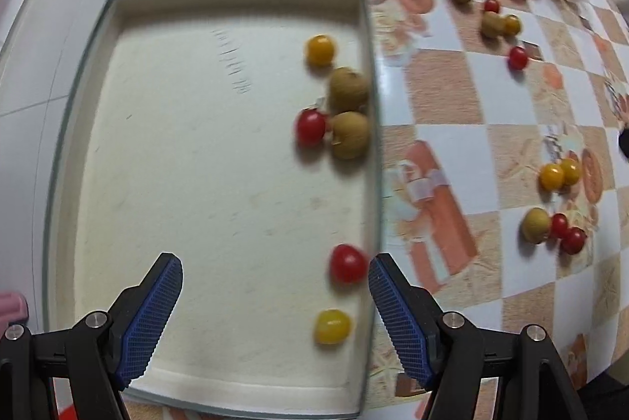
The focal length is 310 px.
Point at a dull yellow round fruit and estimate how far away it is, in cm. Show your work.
Location: (351, 126)
Edge pixels: (350, 111), (351, 159)
Apparent size = sqrt((351 - 350)^2 + (159 - 111)^2) = 48 px
Actual size: about 2.9 cm
Depth = focal length * actual size / apparent size = 310 * 2.9 / 48 = 18.7 cm
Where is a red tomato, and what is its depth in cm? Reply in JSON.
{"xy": [348, 262], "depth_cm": 16.7}
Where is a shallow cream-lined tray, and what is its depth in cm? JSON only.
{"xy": [178, 155], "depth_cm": 20.1}
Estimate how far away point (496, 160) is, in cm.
18.9
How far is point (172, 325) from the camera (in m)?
0.18
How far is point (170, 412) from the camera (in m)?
0.17
